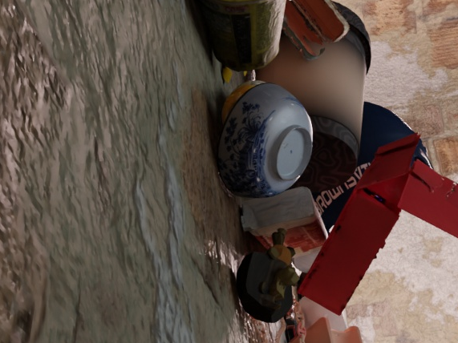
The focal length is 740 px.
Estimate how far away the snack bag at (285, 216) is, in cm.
86.1
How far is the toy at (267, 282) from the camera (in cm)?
69.6
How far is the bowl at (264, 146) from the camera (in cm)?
69.3
